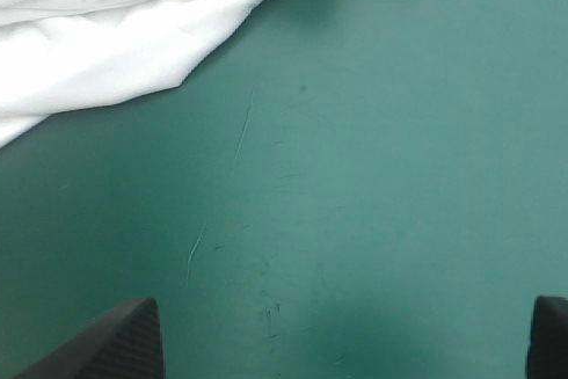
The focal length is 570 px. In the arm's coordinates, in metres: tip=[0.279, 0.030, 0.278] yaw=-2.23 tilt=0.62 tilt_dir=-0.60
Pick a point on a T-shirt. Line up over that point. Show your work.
T-shirt: pixel (92, 17)
Spot straight below the gripper: (348, 336)
Offset right in the image ≈ -0.158 m
Offset up in the image ≈ 0.184 m
Image right, in the arm's axes = (cos(yaw), sin(yaw)) = (cos(-2.23), sin(-2.23)) = (-0.612, -0.790)
Image up, in the arm's axes = (-sin(yaw), cos(yaw)) = (0.790, -0.612)
Move = offset right · image right + offset up · image up = -0.158 · (-0.612, -0.790) + 0.184 · (0.790, -0.612) = (0.242, 0.012) m
Goal = tip + move = (0.279, 0.030) + (0.242, 0.012) = (0.521, 0.042) m
Length of the move = √(0.242² + 0.012²) = 0.242 m
Lined up before the move (within 0.02 m)? 0.242 ≥ 0.02, so no
